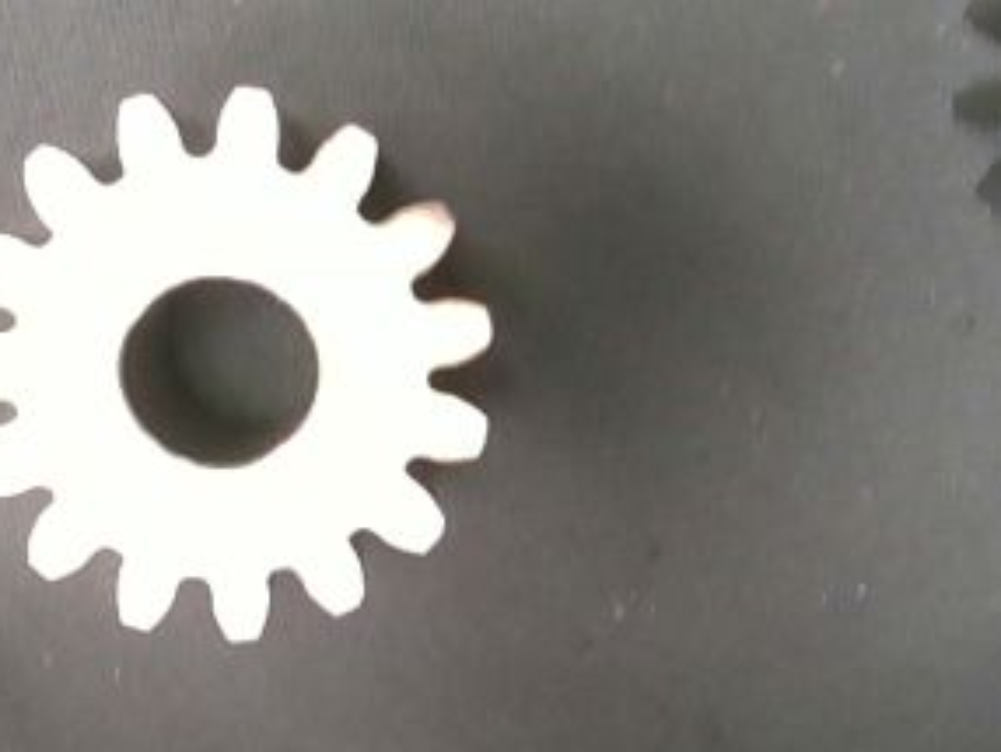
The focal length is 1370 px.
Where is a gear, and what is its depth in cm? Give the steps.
Position in the image: (183, 218)
Opposite edges: (208, 584), (226, 102)
Size in the image = sqrt((226 - 208)^2 + (584 - 102)^2) = 482 px
True size ≈ 3.8 cm
Distance = focal length * true size / size in the image = 1370 * 3.8 / 482 = 10.8 cm
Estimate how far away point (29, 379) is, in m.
0.11
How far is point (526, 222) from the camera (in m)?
0.12
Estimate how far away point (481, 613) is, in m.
0.13
